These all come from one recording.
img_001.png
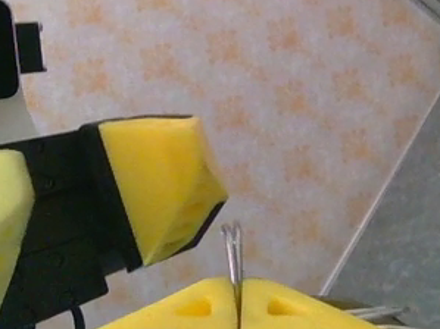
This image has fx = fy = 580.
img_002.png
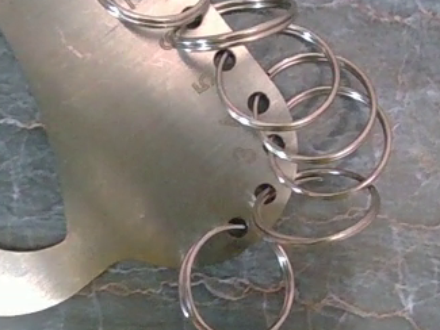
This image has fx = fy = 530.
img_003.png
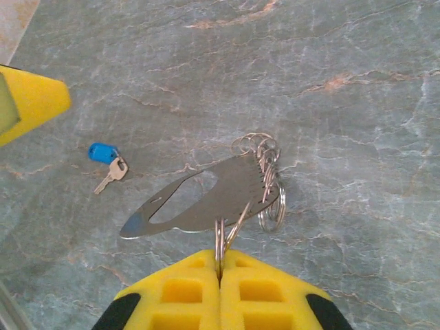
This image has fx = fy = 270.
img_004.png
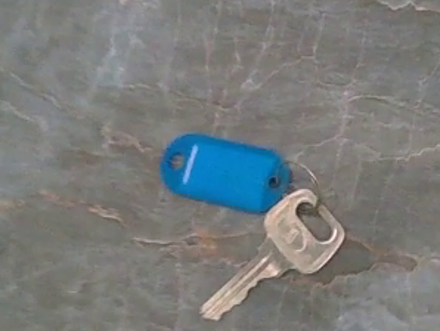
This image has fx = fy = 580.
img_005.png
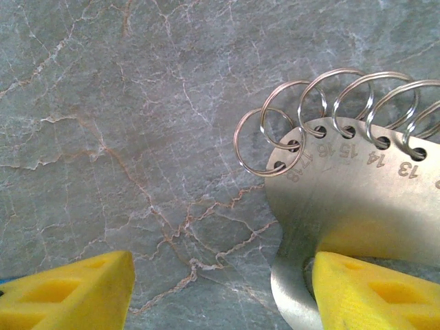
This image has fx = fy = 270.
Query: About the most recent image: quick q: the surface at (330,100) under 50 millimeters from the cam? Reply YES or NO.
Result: NO
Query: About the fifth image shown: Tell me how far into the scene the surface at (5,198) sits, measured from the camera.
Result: 146 millimeters
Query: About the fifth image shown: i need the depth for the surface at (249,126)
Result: 98 millimeters
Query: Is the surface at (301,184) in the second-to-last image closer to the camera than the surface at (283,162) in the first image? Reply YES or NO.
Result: YES
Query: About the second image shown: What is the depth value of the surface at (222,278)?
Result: 106 millimeters
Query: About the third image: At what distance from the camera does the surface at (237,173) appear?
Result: 231 millimeters
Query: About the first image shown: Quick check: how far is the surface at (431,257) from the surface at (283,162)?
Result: 281 millimeters
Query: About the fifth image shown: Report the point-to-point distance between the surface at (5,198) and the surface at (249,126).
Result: 142 millimeters
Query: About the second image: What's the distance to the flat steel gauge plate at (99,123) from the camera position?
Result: 103 millimeters
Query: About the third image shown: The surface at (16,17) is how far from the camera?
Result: 534 millimeters
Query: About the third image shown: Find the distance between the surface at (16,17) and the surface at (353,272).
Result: 715 millimeters
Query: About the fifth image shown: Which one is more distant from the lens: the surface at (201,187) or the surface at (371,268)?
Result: The surface at (201,187)
